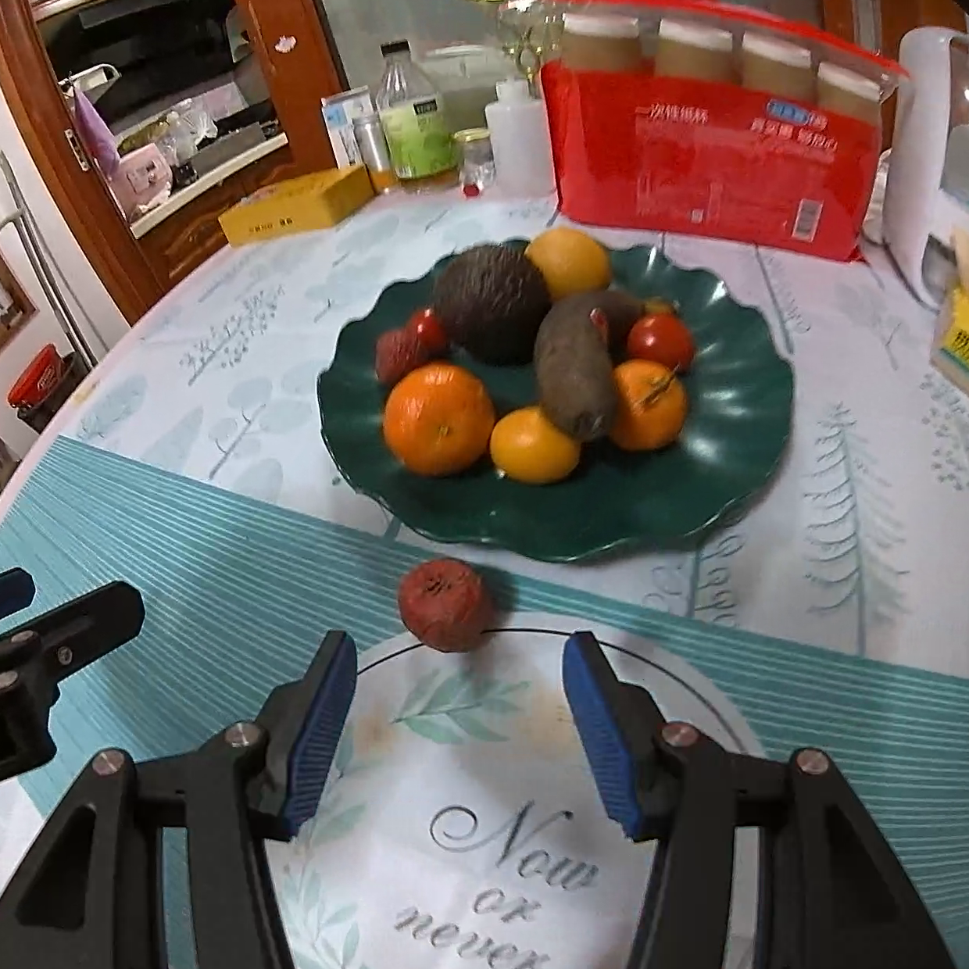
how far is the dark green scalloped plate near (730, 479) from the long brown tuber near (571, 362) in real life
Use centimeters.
My estimate is 7.8cm.
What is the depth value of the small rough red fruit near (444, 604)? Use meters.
That's 0.155m.
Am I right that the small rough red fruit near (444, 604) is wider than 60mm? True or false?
false
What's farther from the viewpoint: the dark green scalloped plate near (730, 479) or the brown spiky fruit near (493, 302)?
I'd go with the brown spiky fruit.
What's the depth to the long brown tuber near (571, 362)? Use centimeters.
About 16.2cm.
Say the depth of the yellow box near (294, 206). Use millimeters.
Estimated at 434mm.
